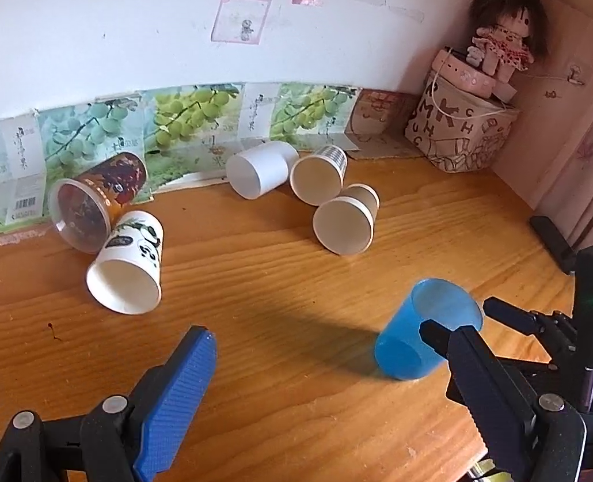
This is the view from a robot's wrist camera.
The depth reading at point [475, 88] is 55 centimeters.
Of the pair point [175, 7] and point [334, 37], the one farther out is point [334, 37].
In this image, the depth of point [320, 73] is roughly 53 centimeters.
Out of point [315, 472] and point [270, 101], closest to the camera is point [315, 472].
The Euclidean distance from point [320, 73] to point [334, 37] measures 7 centimeters.
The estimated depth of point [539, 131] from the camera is 60 centimeters.
